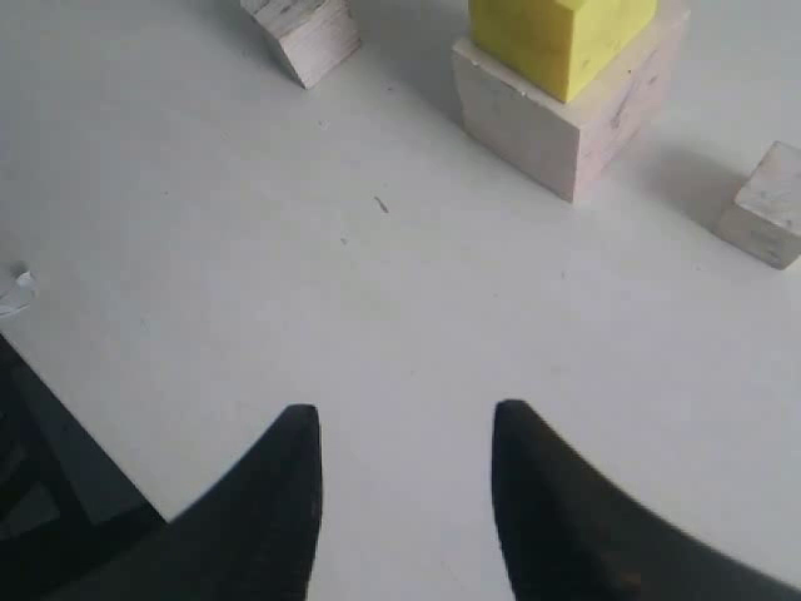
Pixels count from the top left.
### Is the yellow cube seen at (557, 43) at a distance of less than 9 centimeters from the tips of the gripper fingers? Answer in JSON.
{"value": false}

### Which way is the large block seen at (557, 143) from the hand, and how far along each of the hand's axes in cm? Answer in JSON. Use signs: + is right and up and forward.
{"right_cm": 8.0, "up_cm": 2.8, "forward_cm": 20.9}

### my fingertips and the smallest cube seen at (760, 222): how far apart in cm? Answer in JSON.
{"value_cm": 24.8}

